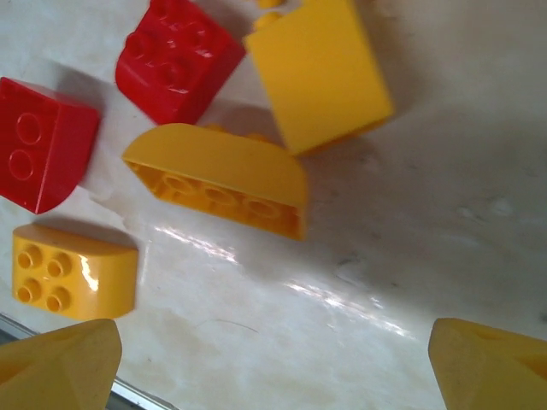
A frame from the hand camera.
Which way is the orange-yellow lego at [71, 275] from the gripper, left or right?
Left.
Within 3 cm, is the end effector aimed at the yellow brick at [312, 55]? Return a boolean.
False
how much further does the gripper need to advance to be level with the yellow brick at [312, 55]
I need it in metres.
0.036 m.
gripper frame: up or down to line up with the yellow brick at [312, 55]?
Up.
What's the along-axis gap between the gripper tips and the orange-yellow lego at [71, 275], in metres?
0.050 m.
